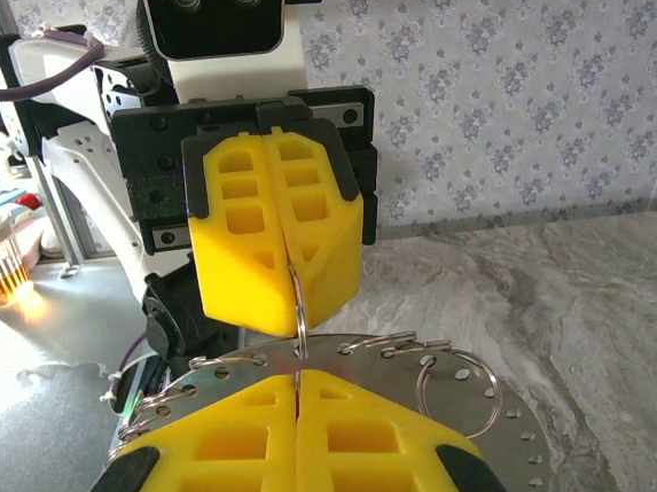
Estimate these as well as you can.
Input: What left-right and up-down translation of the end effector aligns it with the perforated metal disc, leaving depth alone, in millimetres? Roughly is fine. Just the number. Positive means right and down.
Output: [45, 23]
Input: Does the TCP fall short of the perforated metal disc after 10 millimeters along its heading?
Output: Yep
